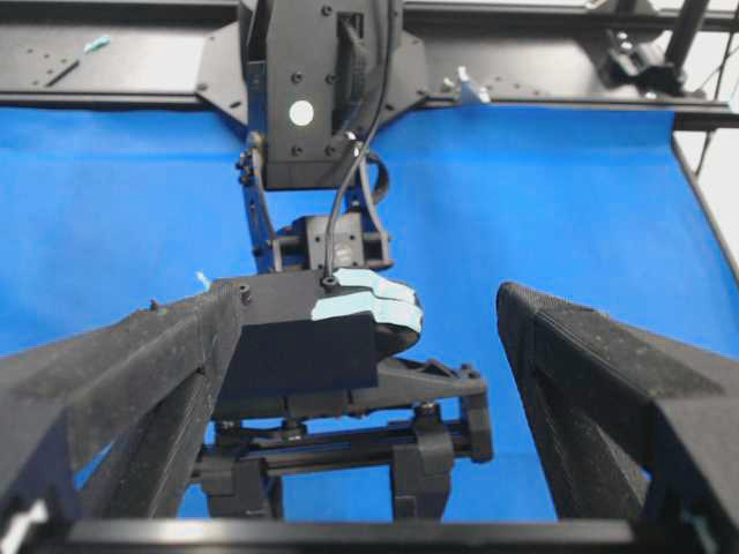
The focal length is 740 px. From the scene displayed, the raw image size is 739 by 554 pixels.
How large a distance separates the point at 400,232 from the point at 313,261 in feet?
0.86

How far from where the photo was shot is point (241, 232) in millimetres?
541

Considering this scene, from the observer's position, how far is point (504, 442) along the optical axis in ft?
1.44

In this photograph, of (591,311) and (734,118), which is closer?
(591,311)

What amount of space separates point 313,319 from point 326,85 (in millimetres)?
112

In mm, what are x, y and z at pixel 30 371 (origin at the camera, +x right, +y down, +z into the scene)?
(-46, 14, 104)

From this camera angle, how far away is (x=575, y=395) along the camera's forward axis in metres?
0.12

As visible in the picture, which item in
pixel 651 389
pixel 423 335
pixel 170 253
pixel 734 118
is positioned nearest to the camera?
pixel 651 389

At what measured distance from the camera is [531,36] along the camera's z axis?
0.74m

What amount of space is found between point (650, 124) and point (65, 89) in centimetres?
49.8

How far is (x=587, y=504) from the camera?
122mm

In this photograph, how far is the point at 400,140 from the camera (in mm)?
609

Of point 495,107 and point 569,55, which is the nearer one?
point 495,107

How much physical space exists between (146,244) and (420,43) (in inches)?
12.59

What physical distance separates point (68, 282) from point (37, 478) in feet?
1.46

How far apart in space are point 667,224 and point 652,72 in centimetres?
20.5

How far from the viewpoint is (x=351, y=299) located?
25.9 cm

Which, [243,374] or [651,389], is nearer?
[651,389]

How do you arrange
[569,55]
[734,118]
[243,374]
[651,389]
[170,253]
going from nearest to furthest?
[651,389] → [243,374] → [170,253] → [734,118] → [569,55]

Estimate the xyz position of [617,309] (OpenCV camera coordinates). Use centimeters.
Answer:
(18.0, 2.6, 50.8)

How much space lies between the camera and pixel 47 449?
0.295ft

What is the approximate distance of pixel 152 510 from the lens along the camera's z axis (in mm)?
123

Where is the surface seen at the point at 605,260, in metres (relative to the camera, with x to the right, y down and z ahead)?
(0.182, -0.009, 0.539)
